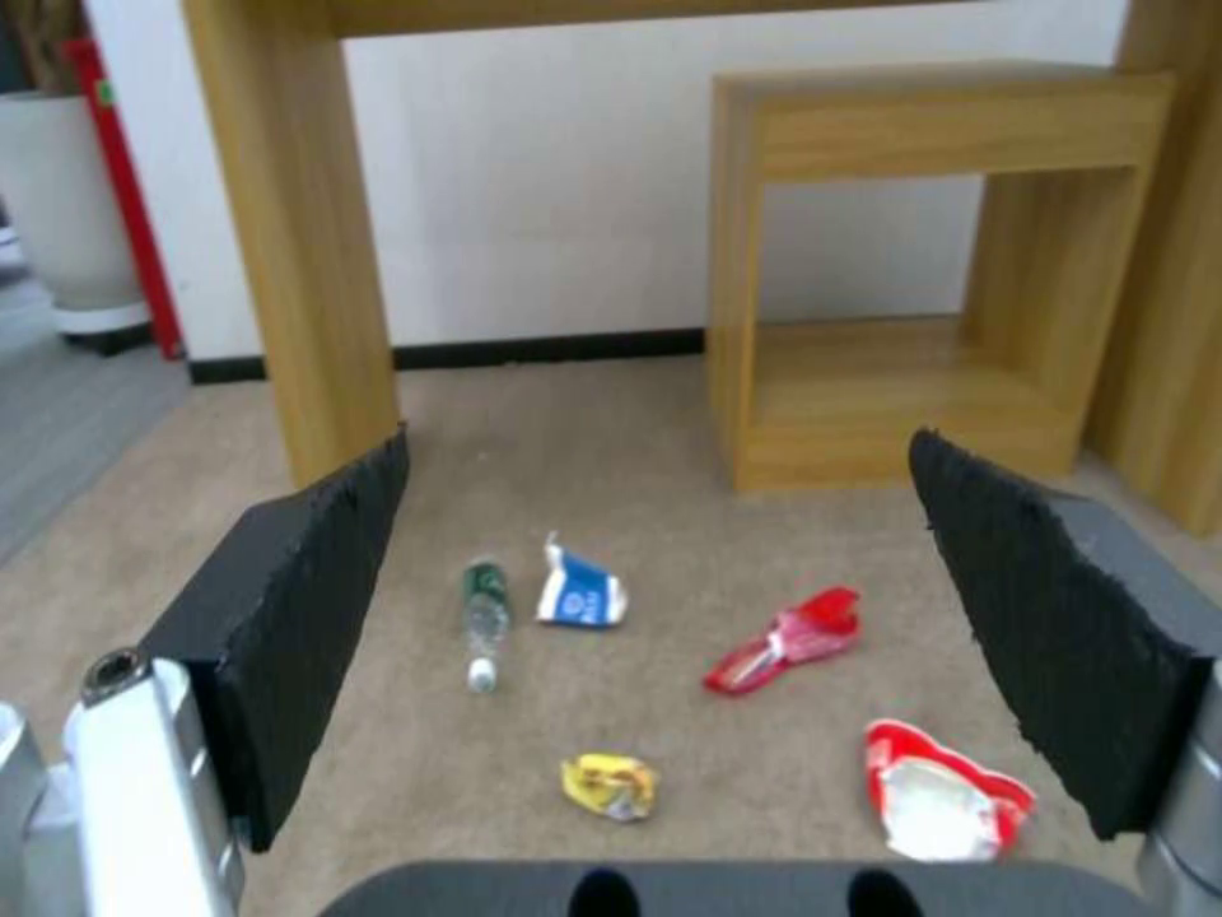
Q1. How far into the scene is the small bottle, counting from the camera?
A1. Approx. 0.814 metres

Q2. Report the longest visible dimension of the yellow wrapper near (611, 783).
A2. Approx. 0.101 metres

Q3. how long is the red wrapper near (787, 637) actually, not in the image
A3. Approx. 0.214 metres

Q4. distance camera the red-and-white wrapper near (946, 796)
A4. Approx. 0.585 metres

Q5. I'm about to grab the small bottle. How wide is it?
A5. Approx. 0.061 metres

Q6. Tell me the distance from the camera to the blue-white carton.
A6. Approx. 0.836 metres

